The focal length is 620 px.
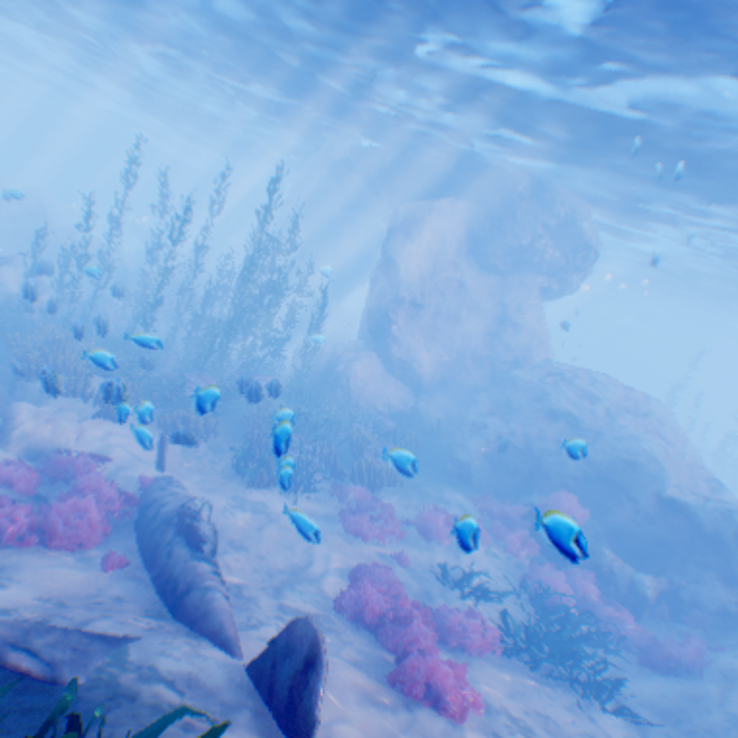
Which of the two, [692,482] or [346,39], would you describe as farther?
[692,482]

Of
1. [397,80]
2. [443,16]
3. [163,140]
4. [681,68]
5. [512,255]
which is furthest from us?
[163,140]

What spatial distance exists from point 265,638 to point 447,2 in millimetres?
13992

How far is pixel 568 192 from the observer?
2849 cm

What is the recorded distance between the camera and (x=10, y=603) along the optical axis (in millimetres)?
7289

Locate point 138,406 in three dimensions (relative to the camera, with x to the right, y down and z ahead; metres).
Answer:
(-4.07, 0.67, 10.57)

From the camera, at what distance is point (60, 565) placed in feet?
30.9

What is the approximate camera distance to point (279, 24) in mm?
19299

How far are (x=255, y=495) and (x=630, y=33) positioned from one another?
538 inches

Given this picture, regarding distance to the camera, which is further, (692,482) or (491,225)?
(491,225)

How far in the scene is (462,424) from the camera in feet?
74.6

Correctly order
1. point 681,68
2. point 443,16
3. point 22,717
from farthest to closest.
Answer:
1. point 443,16
2. point 681,68
3. point 22,717

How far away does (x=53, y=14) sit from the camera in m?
27.2

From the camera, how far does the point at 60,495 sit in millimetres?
11764

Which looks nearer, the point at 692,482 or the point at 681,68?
the point at 681,68

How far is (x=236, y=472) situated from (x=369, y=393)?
869cm

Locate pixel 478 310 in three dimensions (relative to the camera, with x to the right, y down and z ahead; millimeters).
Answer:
(4698, -2574, 27582)

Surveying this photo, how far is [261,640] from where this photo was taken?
8.51 meters

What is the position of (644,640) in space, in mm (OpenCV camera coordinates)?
(6428, 6411, 15010)

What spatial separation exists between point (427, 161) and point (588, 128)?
1111cm

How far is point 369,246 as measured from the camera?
42964mm

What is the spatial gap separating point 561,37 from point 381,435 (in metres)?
13.2

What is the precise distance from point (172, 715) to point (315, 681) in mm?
1889
